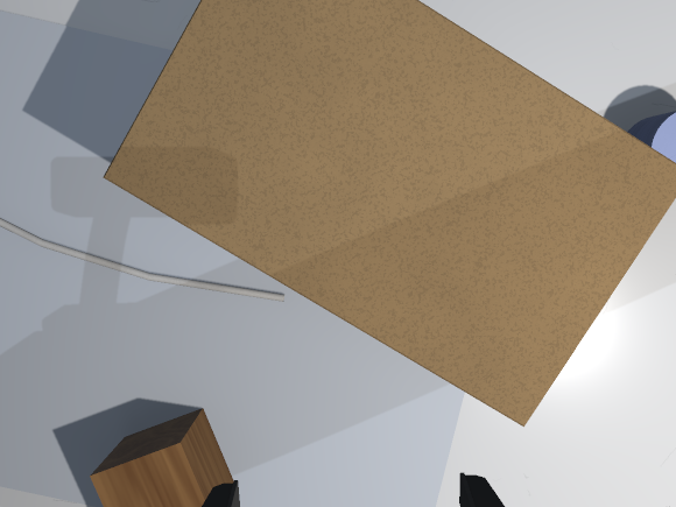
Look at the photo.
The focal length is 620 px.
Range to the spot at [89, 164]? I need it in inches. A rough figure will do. Its depth is about 13 in.
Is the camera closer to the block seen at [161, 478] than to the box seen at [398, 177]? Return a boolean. False
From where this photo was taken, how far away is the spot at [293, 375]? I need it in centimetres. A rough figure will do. The camera is 35 cm from the spot at [293, 375].
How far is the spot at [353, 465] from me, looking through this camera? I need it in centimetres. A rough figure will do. Somewhere near 36 cm.
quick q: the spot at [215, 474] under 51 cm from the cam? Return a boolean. True
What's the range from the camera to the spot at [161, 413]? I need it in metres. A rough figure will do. 0.35 m, roughly.
